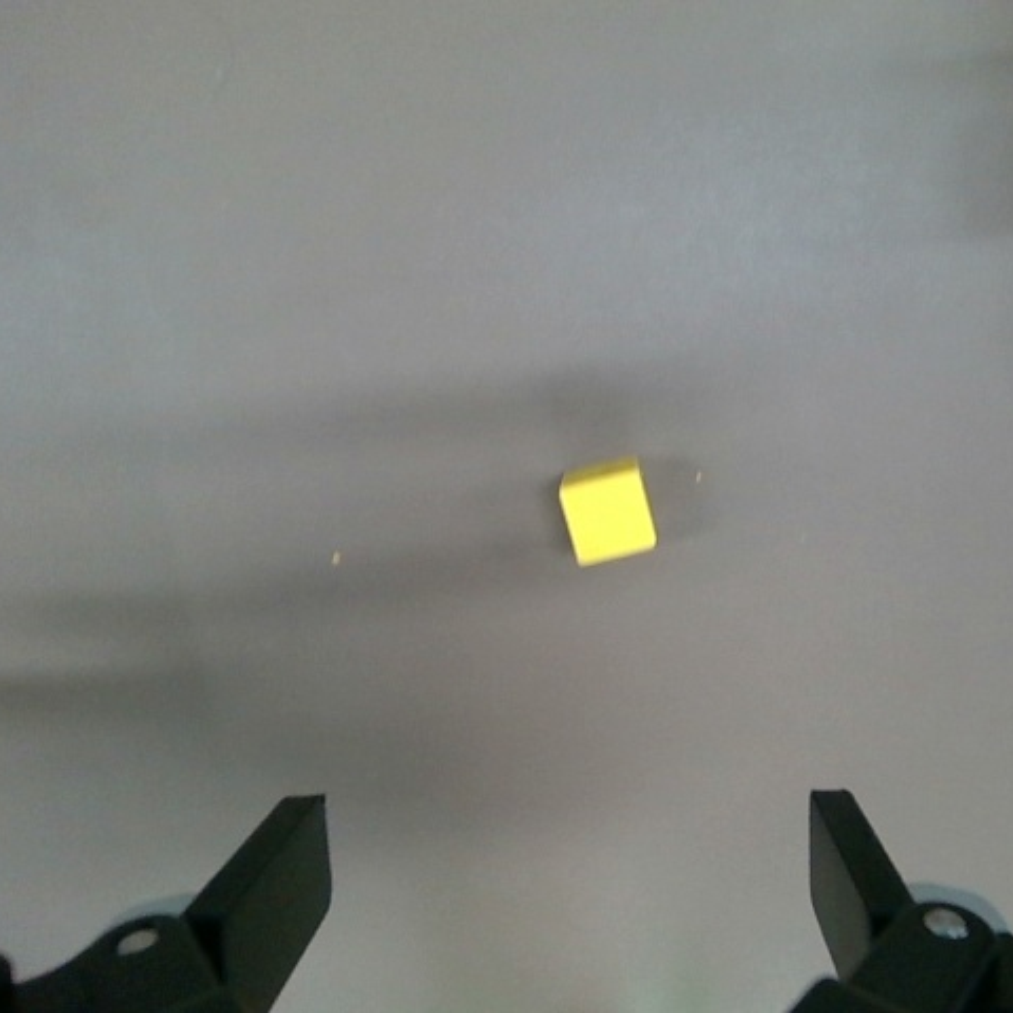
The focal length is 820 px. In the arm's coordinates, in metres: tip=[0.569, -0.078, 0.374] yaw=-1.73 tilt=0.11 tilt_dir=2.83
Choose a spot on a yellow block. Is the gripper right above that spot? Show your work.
Yellow block: at (606, 507)
Where the gripper would land: (609, 485)
Offset right in the picture ≈ -0.002 m
Offset up in the picture ≈ -0.013 m
Picture right, in the arm's axes = (cos(yaw), sin(yaw)) = (cos(-1.73), sin(-1.73)) = (-0.159, -0.987)
Picture up, in the arm's axes = (-sin(yaw), cos(yaw)) = (0.987, -0.159)
Move = offset right · picture right + offset up · picture up = -0.002 · (-0.159, -0.987) + (-0.013) · (0.987, -0.159) = (-0.013, 0.004) m
New position = tip + move = (0.569, -0.078) + (-0.013, 0.004) = (0.556, -0.074) m
Length of the move = √((-0.013)² + 0.004²) = 0.014 m
Lined up (within 0.02 m)? 0.014 < 0.02, so yes
